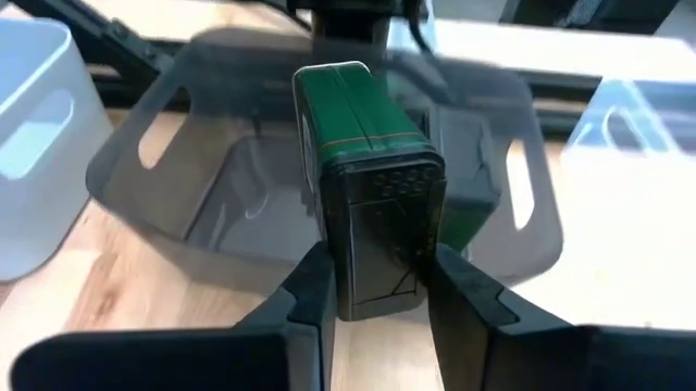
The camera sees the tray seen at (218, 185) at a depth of 24 cm.
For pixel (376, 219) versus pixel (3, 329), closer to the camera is pixel (376, 219).
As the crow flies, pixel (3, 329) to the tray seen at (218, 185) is 13 cm.
